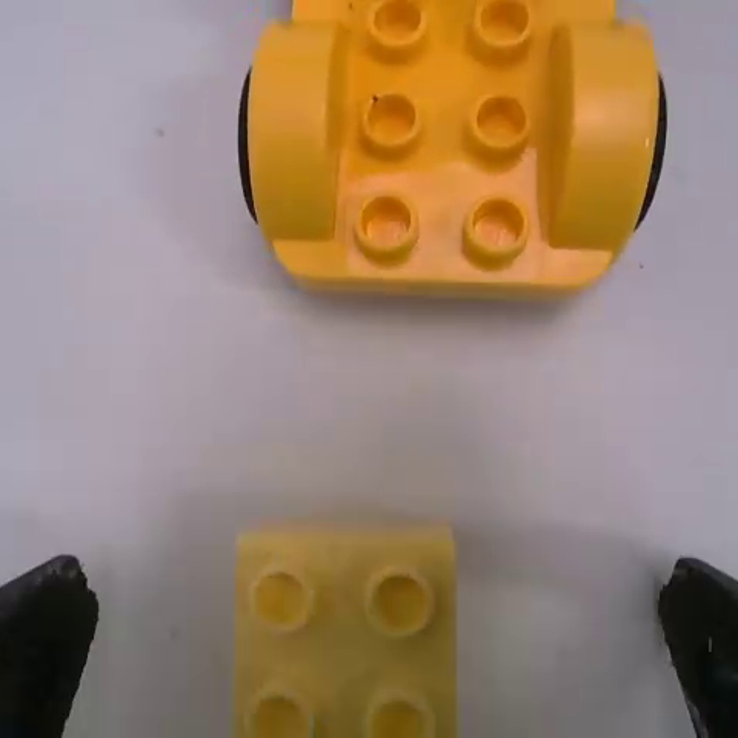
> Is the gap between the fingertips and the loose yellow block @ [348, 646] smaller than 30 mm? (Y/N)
Y.
